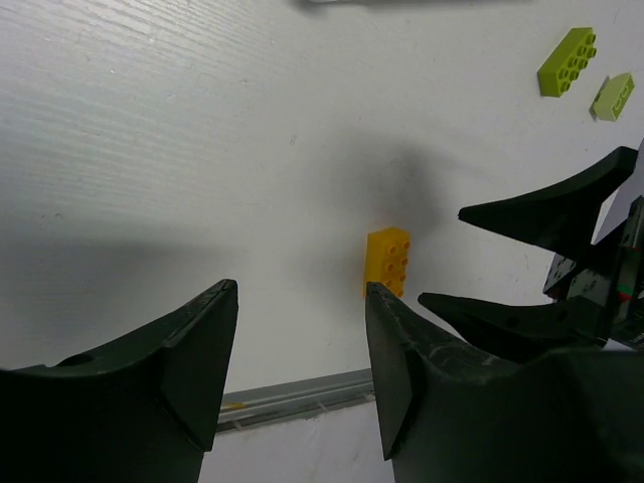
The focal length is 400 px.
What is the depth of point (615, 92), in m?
0.470
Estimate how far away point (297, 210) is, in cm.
28.6
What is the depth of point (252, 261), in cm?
27.9
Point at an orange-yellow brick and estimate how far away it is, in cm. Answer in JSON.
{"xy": [387, 246], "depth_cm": 32.8}
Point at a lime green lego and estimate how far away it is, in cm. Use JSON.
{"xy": [559, 70], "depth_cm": 38.3}
